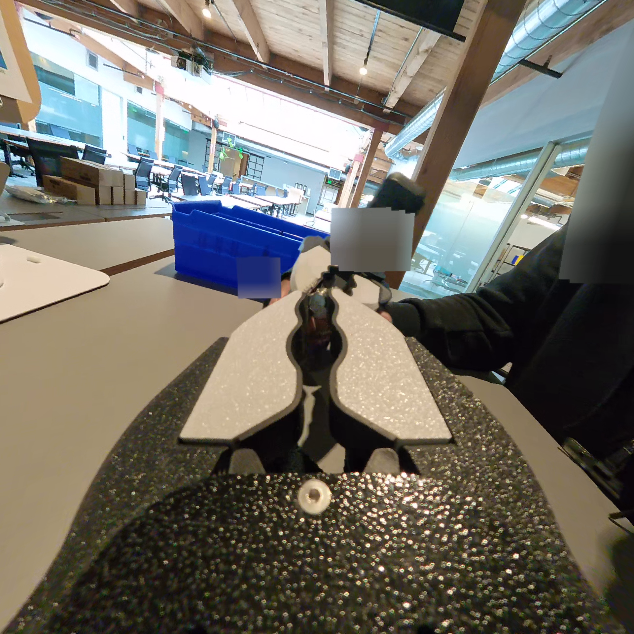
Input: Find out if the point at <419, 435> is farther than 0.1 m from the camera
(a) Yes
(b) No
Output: b
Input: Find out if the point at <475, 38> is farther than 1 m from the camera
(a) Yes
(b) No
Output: a
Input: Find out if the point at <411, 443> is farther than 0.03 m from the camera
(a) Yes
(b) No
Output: a
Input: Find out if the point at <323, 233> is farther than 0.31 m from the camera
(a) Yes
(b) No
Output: a
